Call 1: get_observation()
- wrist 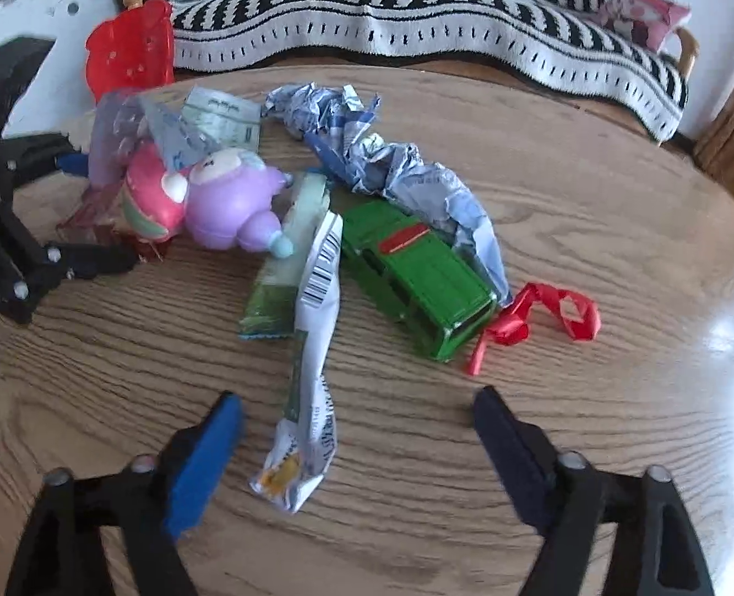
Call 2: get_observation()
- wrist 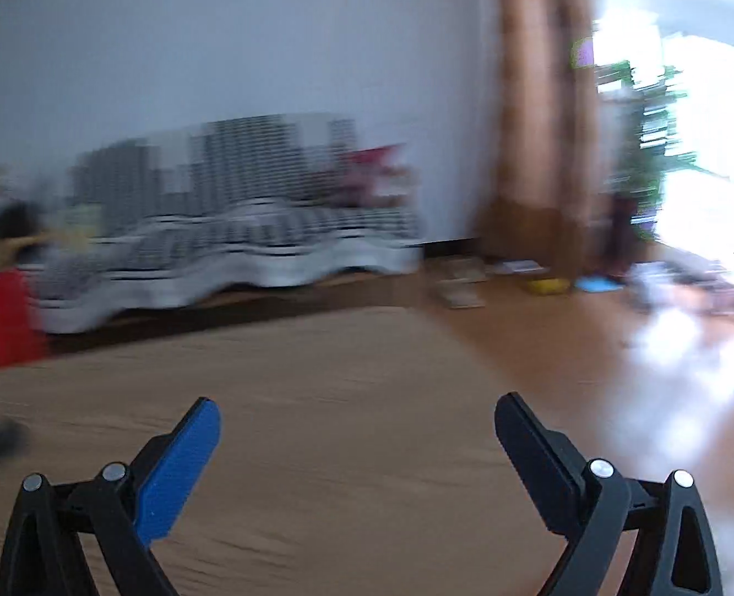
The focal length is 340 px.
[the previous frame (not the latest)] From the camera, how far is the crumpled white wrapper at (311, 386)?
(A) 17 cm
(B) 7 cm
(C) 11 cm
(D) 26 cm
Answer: (C)
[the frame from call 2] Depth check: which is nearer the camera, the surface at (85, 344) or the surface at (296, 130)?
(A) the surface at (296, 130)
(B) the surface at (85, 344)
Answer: (B)
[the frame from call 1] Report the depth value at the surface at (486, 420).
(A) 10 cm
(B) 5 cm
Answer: (A)
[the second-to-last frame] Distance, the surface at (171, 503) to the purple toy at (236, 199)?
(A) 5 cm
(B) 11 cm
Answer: (B)
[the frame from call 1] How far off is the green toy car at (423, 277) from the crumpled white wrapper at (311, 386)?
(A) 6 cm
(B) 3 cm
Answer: (A)
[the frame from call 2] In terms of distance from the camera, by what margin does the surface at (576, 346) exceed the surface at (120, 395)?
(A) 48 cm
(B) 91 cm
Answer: (B)
